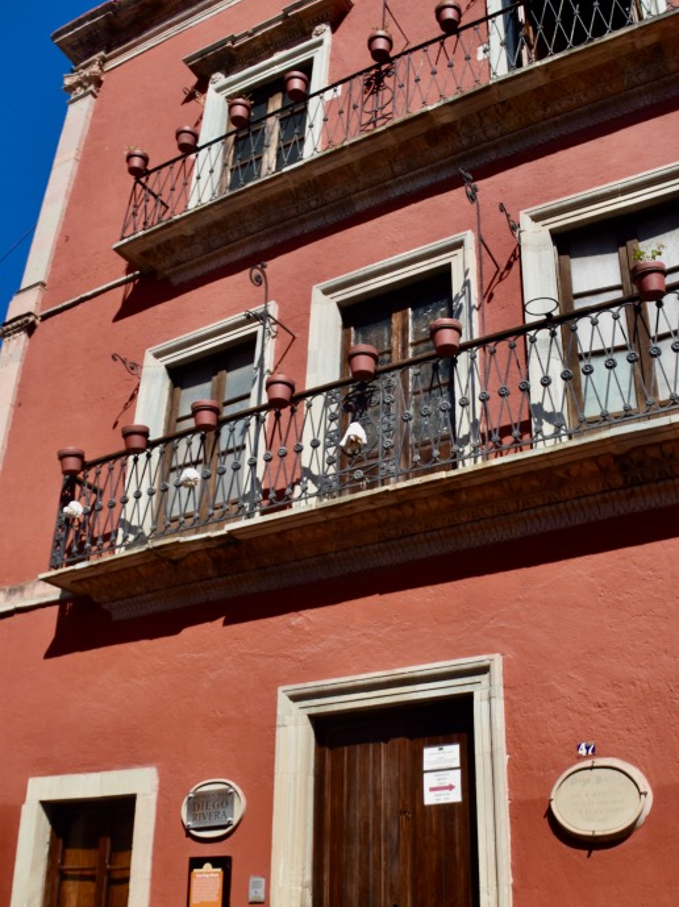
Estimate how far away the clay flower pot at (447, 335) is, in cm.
668.4
